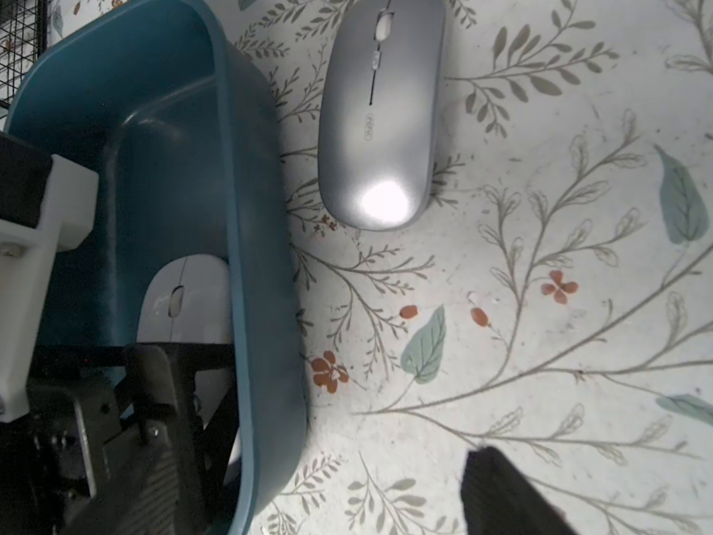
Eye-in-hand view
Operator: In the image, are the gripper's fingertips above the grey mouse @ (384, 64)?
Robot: No
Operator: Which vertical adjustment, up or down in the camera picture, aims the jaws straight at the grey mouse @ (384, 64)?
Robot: Up
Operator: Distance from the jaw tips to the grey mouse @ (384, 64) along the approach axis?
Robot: ~15.0 centimetres
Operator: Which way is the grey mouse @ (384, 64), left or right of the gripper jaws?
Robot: Right
